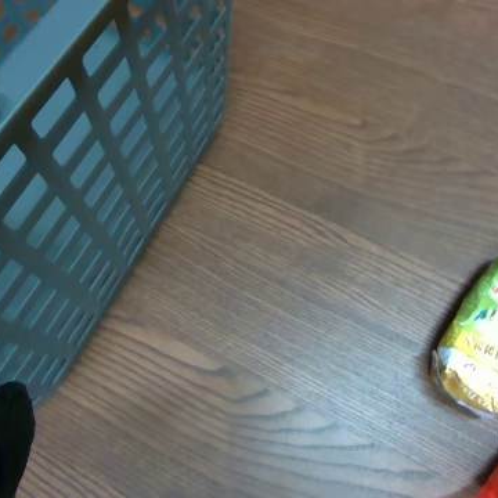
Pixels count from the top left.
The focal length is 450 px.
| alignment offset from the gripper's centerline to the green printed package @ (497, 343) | Right by 7.3 in and down by 5.8 in. |
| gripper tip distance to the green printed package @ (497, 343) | 12.5 in. |
